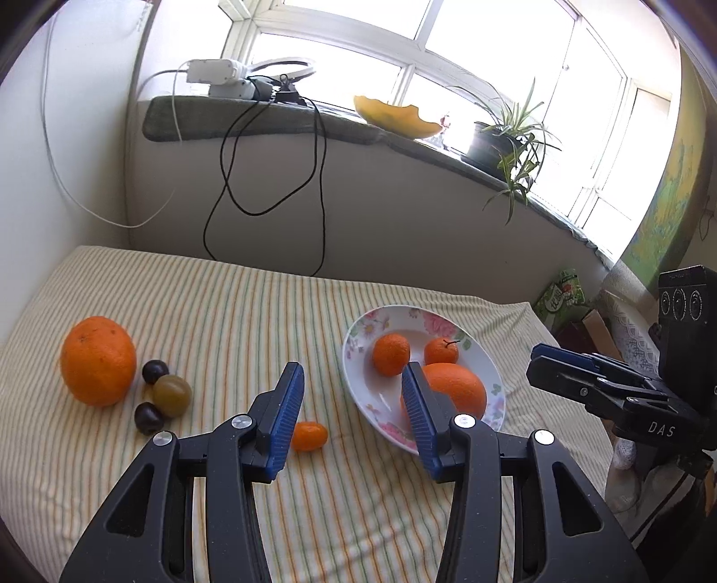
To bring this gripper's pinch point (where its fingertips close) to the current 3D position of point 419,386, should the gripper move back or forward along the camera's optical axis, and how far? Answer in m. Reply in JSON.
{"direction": "back", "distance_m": 0.033}

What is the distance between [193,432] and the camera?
16.4 cm

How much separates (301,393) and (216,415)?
0.126 metres

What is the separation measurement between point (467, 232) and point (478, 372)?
397mm

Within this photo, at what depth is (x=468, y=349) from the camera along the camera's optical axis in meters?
0.296

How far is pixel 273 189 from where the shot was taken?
441 millimetres

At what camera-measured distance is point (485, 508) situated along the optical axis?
43 millimetres

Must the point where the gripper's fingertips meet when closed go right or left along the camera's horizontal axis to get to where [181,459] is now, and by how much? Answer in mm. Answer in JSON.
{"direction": "left", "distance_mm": 50}

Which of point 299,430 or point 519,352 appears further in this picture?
point 519,352

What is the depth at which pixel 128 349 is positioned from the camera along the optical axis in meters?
0.157

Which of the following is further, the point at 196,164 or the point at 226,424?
the point at 196,164

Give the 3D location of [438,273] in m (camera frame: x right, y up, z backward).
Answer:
(0.206, 0.058, -0.642)

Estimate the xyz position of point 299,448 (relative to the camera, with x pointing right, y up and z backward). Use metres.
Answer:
(-0.039, -0.110, -0.176)

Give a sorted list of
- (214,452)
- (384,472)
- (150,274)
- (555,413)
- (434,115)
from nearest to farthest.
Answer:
(214,452) < (384,472) < (150,274) < (555,413) < (434,115)

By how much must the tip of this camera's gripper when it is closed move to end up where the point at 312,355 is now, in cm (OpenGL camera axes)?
(-3.9, -2.1, -12.9)

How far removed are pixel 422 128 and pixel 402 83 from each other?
0.825 m

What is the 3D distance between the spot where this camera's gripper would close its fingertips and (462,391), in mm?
110

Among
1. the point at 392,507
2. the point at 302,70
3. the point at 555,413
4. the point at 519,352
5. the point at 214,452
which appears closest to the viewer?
the point at 214,452

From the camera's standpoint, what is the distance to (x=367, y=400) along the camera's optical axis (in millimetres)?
210

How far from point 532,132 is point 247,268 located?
0.682 metres

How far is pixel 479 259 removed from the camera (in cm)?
63.8

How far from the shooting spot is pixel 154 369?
17.4 centimetres

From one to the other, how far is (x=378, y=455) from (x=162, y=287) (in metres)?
0.279

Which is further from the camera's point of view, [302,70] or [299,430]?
[302,70]

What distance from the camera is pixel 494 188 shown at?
1.674 feet

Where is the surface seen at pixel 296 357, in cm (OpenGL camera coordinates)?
(-5.4, -5.6, -25.2)

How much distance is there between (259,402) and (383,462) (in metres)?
0.152
